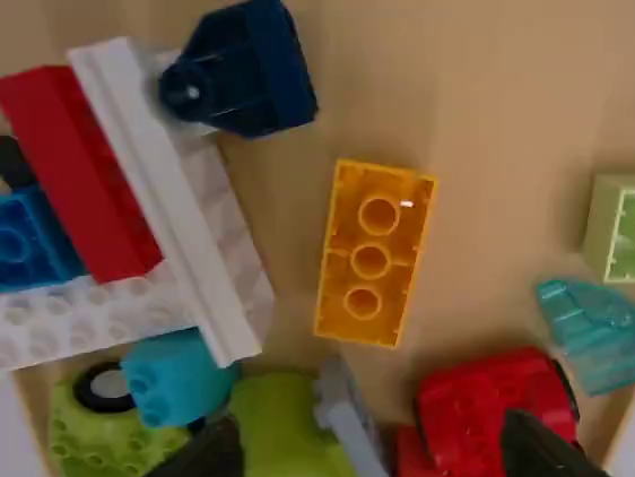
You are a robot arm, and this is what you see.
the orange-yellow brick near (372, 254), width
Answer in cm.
3.2 cm
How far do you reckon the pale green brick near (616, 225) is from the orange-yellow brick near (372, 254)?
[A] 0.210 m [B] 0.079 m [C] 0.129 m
B
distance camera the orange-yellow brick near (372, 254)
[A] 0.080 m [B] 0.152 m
B
